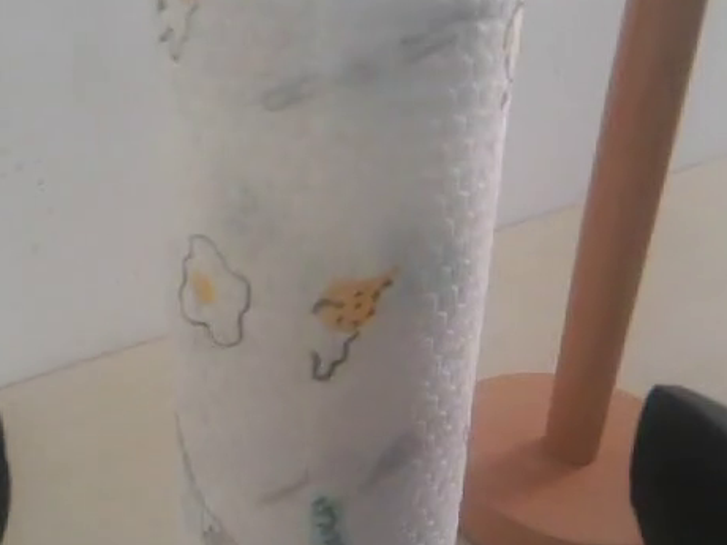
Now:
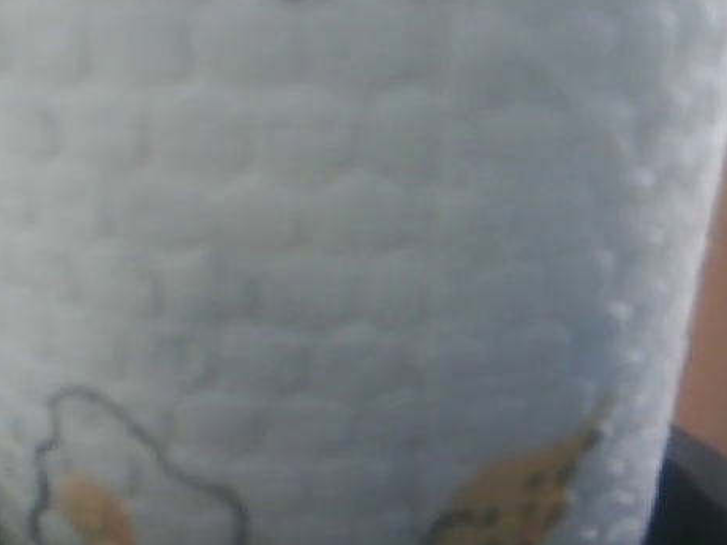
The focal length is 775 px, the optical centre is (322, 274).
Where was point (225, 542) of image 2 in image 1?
[240, 303]
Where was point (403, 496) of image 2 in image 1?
[307, 287]
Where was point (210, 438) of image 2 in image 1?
[235, 261]
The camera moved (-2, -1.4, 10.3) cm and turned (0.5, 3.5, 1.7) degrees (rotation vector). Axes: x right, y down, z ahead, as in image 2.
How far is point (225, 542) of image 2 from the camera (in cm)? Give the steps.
In image 1: (240, 303)
Lens distortion: small
With the camera's turn undone = (240, 303) rotated by (-0.5, -3.5, -1.7) degrees = (193, 313)
Parallax in y = 313 − 542 = -229 px
Pixels from centre = 313 − 274 = 39 px
Depth = (focal length × move down − pixels from centre × move ahead) ÷ parallax = (775 × (-1.4) − 39 × 10.3) ÷ (-229) = (-1085 − 401.7) ÷ (-229) = -1486.7 ÷ (-229) = 6.5 cm
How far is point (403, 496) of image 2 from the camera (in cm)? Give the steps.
In image 1: (307, 287)
Lens distortion: small
With the camera's turn undone = (307, 287) rotated by (-0.5, -3.5, -1.7) degrees = (260, 295)
Parallax in y = 295 − 496 = -201 px
Pixels from centre = 295 − 274 = 21 px
Depth = (focal length × move down − pixels from centre × move ahead) ÷ parallax = (775 × (-1.4) − 21 × 10.3) ÷ (-201) = (-1085 − 216.3) ÷ (-201) = -1301.3 ÷ (-201) = 6.5 cm
